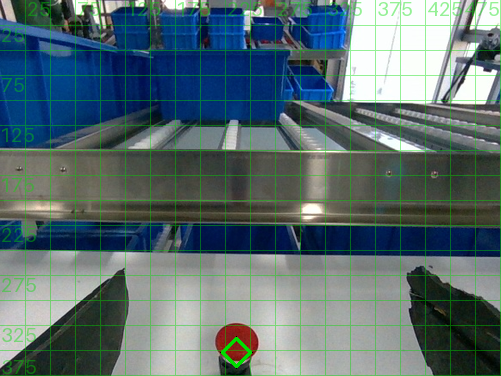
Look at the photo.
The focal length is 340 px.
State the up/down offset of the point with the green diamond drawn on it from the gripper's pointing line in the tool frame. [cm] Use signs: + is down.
18.3
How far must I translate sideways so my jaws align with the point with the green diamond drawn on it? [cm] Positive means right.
-0.8
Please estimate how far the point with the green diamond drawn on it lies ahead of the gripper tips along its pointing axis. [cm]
11.8
